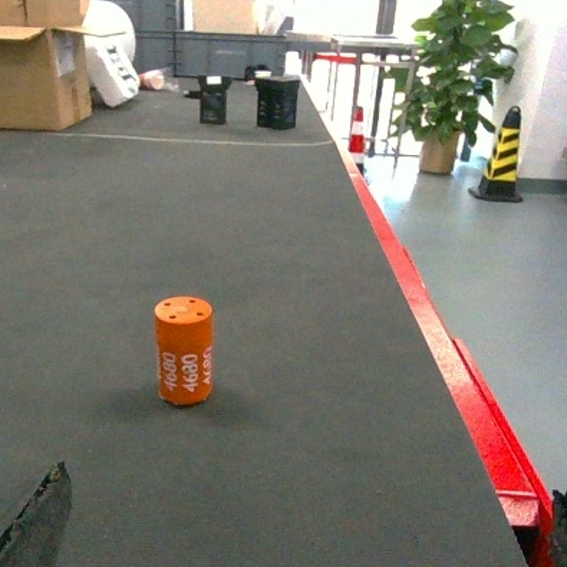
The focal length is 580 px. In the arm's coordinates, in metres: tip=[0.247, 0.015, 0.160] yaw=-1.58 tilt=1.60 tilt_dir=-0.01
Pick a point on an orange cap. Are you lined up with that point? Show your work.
Orange cap: pixel (184, 352)
Spot straight below the gripper: below the image
Offset right in the image: about -0.061 m
Offset up in the image: about 0.301 m
Image right, in the arm's axes = (cos(yaw), sin(yaw)) = (cos(-1.58), sin(-1.58)) = (-0.009, -1.000)
Image up, in the arm's axes = (-sin(yaw), cos(yaw)) = (1.000, -0.009)
Move = offset right * image right + offset up * image up = -0.061 * (-0.009, -1.000) + 0.301 * (1.000, -0.009) = (0.302, 0.058) m
Goal = tip + move = (0.247, 0.015) + (0.302, 0.058) = (0.549, 0.073) m
Length of the move = sqrt(0.302^2 + 0.058^2) = 0.308 m
Lined up (within 0.02 m)? 0.308 >= 0.02, so no
